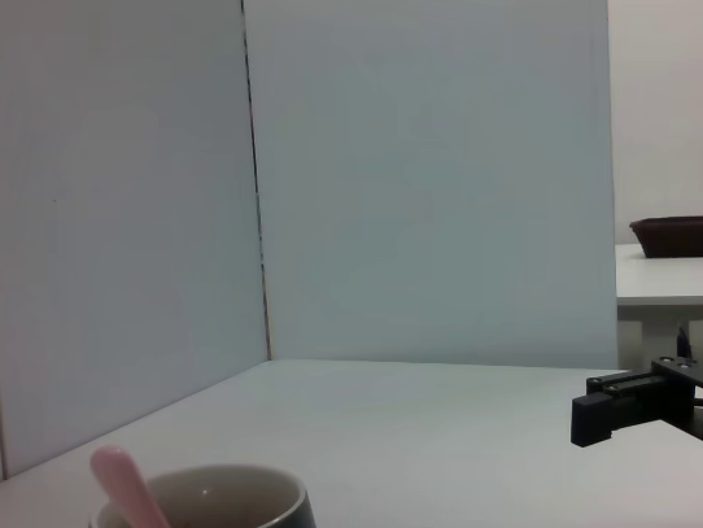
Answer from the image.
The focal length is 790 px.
- depth reading for pixel (49, 12): 620 millimetres
- depth reading for pixel (20, 515): 519 millimetres
- depth reading for the dark basket near (689, 235): 2139 millimetres
- depth reading for pixel (86, 448): 647 millimetres
